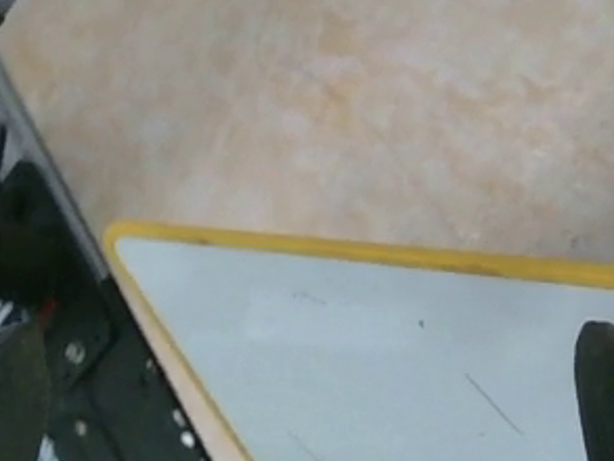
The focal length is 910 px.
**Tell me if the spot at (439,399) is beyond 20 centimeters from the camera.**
Yes

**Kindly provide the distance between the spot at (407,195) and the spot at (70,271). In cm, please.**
Estimated: 29.3 centimeters.

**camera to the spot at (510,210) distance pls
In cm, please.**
Estimated at 48.1 centimeters.

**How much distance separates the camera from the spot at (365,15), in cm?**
Close to 56.4 centimeters.

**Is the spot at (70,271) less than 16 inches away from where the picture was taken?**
No

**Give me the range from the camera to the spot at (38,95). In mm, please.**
771 millimeters.

